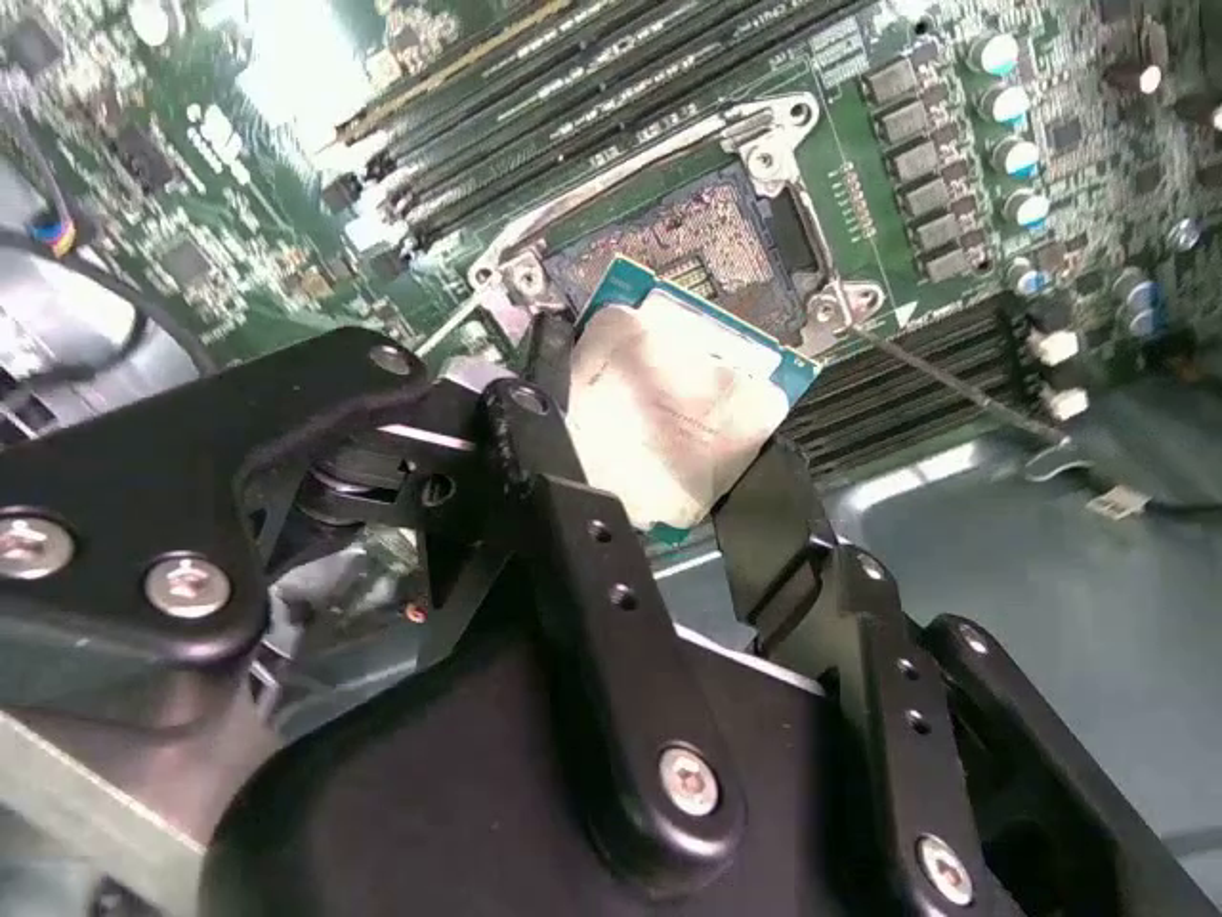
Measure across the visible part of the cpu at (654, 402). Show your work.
True span: about 4.3 cm
Endpoints: (571, 354), (753, 459)
Apparent span = sqrt((753 - 571)^2 + (459 - 354)^2) = 210 px
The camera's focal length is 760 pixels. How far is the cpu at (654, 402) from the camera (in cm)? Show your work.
Depth = focal length * true span / apparent span = 760 * 4.3 / 210 = 15.6 cm
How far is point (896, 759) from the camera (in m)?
0.080
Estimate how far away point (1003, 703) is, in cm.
10.4
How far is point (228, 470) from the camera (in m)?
0.076
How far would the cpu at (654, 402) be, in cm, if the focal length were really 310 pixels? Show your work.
Depth = focal length * true span / apparent span = 310 * 4.3 / 210 = 6.3 cm
